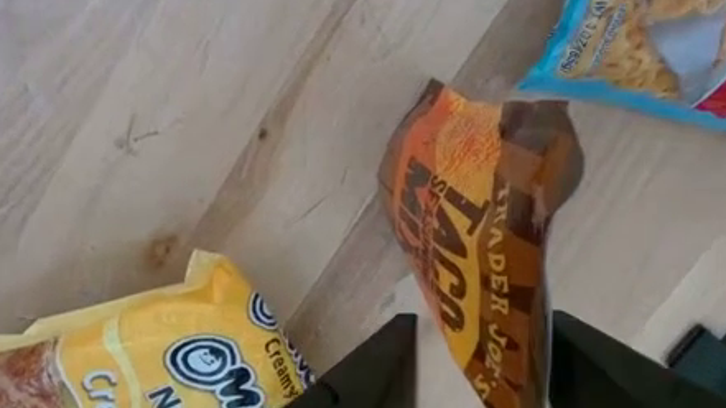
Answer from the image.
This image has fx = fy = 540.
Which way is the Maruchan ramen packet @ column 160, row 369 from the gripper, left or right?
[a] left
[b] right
[a] left
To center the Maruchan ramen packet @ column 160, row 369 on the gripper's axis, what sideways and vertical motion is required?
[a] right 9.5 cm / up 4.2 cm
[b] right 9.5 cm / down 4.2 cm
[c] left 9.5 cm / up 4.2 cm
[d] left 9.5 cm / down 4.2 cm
[d] left 9.5 cm / down 4.2 cm
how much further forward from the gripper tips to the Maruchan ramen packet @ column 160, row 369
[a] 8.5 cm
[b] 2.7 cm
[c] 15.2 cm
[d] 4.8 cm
[d] 4.8 cm
